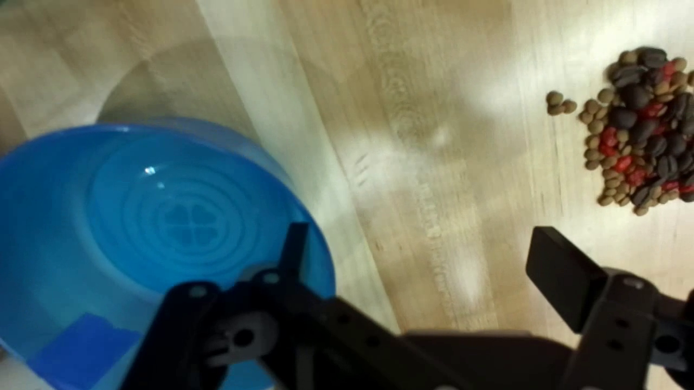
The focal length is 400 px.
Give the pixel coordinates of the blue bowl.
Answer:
(179, 212)

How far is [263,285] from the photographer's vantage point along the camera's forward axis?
109mm

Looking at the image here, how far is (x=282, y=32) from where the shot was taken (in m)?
0.145

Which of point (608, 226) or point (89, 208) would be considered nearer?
point (89, 208)

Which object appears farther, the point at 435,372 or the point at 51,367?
the point at 51,367

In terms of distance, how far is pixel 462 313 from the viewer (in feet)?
0.714

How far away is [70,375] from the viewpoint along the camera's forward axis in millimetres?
170

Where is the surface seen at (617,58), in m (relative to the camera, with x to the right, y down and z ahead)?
(0.107, -0.054, 0.158)

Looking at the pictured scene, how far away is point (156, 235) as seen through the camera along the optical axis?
18.0cm

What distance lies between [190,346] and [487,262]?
157 millimetres

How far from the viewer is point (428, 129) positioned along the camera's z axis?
6.54 inches

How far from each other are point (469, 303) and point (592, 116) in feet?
0.358

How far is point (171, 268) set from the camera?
0.618ft

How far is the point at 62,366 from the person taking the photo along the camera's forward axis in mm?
170

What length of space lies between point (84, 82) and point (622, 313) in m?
0.185

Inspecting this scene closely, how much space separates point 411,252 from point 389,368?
0.406 feet

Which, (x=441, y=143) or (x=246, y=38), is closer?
(x=246, y=38)

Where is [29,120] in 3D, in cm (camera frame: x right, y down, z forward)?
(-12.2, -2.9, 15.3)
